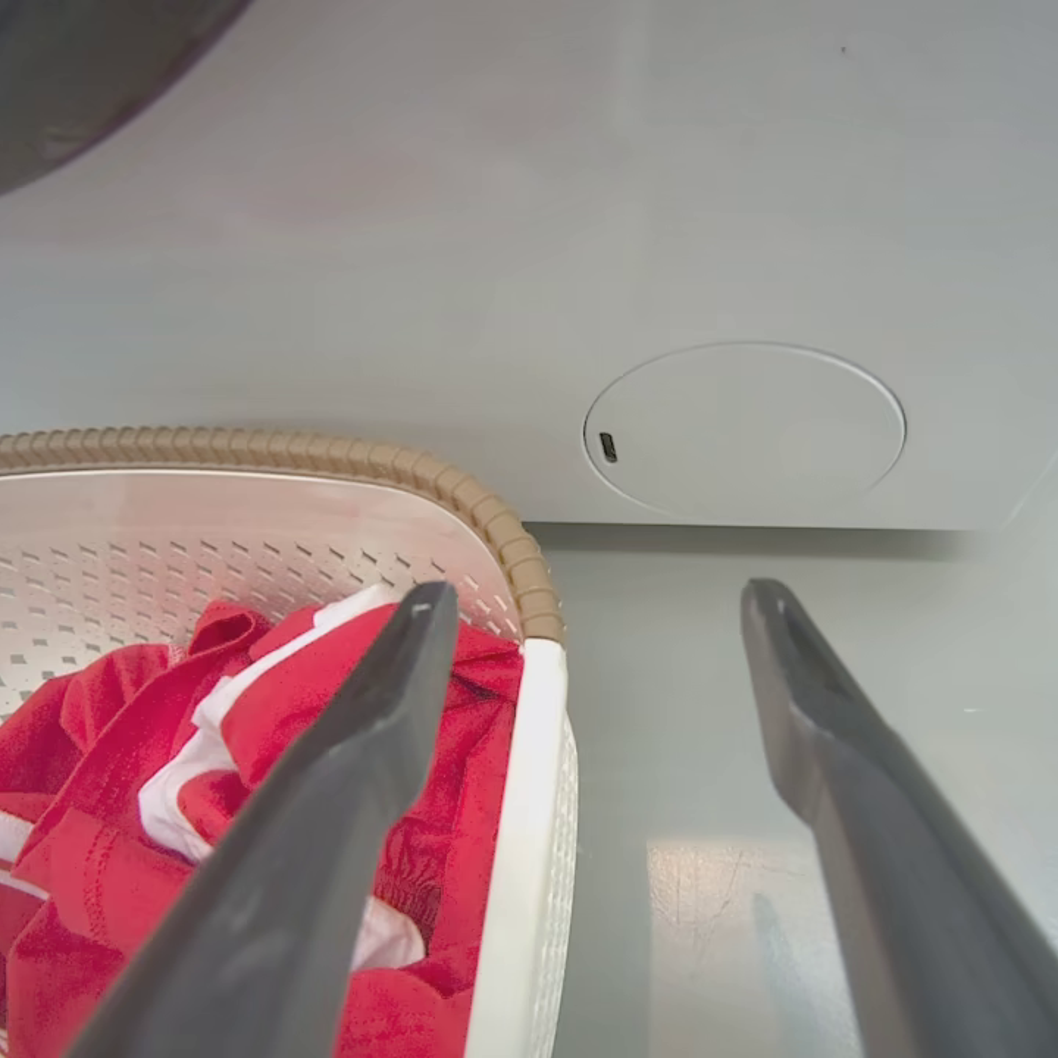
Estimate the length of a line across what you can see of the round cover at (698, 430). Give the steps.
Physical size ≈ 12.6 cm
Endpoints: (582, 425), (905, 439)
Size in pixels = √((905 − 582)² + (439 − 425)²) = 323 px
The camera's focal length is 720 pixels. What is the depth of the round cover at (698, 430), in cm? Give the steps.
Distance = focal length × physical size ÷ size in pixels = 720 × 12.6 ÷ 323 = 28.1 cm
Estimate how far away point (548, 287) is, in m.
0.226
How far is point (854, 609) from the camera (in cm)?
33.0
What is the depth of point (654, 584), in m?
0.356
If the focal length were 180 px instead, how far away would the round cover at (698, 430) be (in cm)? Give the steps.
Distance = focal length × physical size ÷ size in pixels = 180 × 12.6 ÷ 323 = 7.0 cm
